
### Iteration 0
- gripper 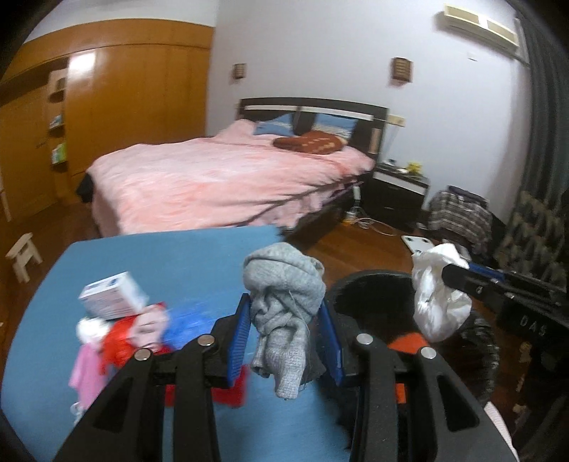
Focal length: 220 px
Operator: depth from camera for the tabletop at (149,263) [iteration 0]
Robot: Roughly 1.2 ft.

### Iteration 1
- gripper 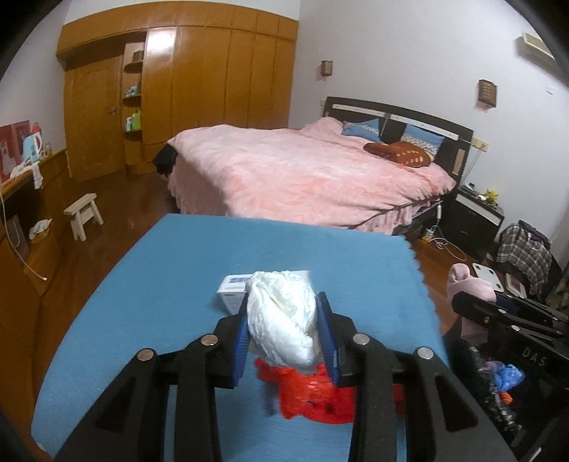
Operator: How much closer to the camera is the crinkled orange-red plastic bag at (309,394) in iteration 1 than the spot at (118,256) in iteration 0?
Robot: 0.7 ft.
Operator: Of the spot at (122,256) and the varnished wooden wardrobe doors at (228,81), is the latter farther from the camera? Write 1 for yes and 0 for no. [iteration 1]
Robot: 1
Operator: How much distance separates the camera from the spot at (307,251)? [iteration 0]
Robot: Roughly 4.4 ft.
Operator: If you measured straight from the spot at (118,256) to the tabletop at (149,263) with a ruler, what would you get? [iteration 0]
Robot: Roughly 0.3 ft.
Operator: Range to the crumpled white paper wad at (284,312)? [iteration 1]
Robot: Roughly 0.3 ft.
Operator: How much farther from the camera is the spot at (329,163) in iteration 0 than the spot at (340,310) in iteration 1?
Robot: 3.3 ft.
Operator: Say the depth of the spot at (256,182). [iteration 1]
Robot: Roughly 2.0 ft.
